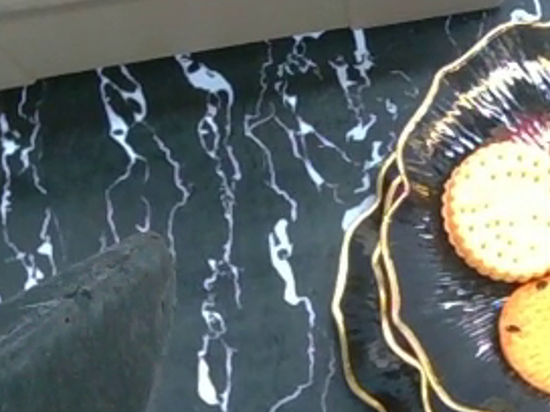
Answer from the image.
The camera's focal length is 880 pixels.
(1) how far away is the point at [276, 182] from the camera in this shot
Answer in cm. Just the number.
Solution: 55.7
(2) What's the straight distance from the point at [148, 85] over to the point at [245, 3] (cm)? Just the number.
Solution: 11.4
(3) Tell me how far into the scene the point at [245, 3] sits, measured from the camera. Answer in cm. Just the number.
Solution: 49.2
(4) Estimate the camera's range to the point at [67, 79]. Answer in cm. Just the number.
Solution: 58.8
